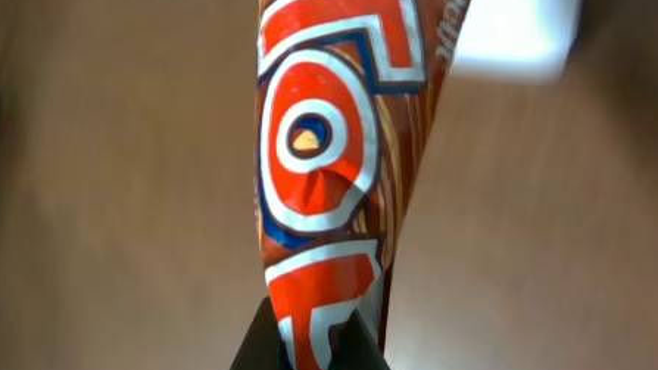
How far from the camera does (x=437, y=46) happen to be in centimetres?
8.5

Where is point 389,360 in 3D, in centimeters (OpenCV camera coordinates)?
(3.3, 9.7, 27.4)

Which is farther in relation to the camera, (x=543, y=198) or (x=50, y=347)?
(x=50, y=347)

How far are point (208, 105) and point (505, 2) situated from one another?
0.726 ft

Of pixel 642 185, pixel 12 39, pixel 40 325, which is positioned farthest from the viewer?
pixel 12 39

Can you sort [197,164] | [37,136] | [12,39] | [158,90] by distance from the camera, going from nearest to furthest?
[197,164], [158,90], [37,136], [12,39]

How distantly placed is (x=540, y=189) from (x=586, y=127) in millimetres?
38

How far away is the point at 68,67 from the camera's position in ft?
1.401

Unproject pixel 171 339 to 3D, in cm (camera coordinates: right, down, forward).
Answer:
(-11.3, 11.0, 33.9)

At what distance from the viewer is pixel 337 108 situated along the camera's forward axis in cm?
7.8

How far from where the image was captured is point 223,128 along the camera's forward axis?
1.120 ft

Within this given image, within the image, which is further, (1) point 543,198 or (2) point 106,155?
(2) point 106,155

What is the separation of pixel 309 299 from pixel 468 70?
230 mm

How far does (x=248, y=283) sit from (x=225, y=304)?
0.023m

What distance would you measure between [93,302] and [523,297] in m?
0.317

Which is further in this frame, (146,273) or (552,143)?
(146,273)

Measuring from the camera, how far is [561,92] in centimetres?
25.2

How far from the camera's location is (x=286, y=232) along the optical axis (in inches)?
3.01

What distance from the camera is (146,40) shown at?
38.6cm

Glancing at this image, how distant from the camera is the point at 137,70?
0.386m

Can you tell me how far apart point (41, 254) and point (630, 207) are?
17.27 inches

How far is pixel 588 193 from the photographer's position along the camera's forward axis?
24.2 centimetres

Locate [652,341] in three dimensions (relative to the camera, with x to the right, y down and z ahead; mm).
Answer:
(144, 69, 226)
